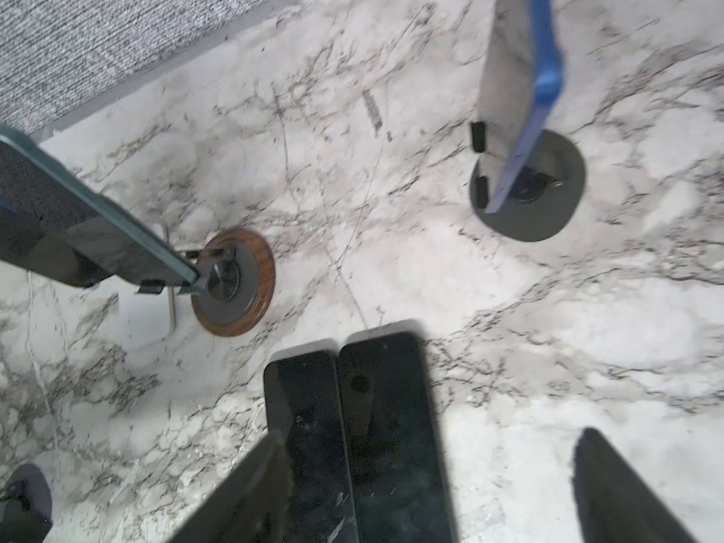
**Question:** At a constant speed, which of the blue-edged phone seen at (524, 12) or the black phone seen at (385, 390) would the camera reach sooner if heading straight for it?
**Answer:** The blue-edged phone.

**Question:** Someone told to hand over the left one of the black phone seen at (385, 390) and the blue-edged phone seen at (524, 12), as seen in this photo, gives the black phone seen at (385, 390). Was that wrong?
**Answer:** No.

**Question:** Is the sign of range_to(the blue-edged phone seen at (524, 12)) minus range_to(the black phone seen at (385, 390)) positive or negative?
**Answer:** Negative.

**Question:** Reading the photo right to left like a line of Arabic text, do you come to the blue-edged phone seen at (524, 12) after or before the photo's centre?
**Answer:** Before.

